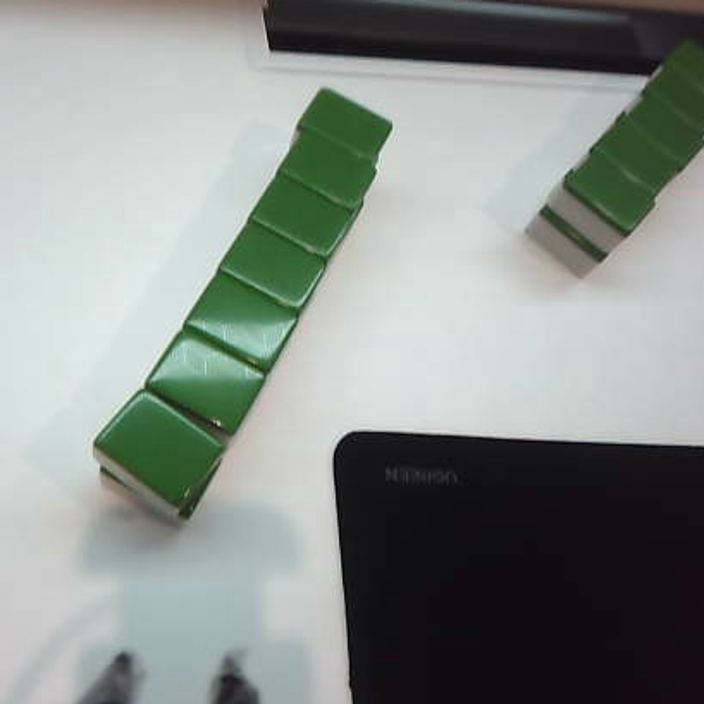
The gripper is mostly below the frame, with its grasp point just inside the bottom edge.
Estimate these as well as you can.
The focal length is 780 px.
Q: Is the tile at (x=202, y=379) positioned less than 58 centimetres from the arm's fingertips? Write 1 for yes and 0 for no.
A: 1
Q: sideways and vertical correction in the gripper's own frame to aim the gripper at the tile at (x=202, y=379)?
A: left by 1.3 centimetres, down by 8.1 centimetres
